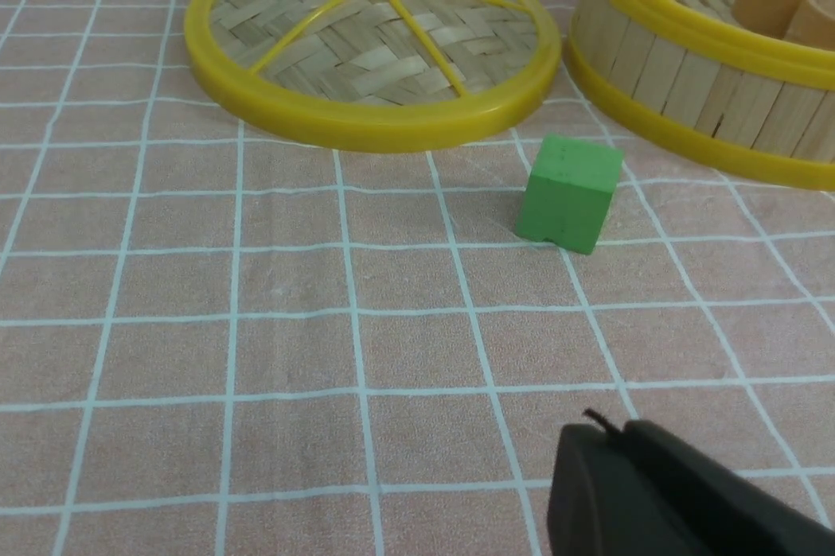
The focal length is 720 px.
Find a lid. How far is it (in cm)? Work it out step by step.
Pixel: (372, 119)
Edge pixels: (195, 76), (553, 76)
Size in the image = 553 − 195 = 358 px
Actual size ≈ 19.2 cm
Depth = focal length × actual size / size in the image = 720 × 19.2 / 358 = 38.6 cm
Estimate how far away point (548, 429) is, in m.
0.247
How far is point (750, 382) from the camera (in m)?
0.266
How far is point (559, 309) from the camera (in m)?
0.288
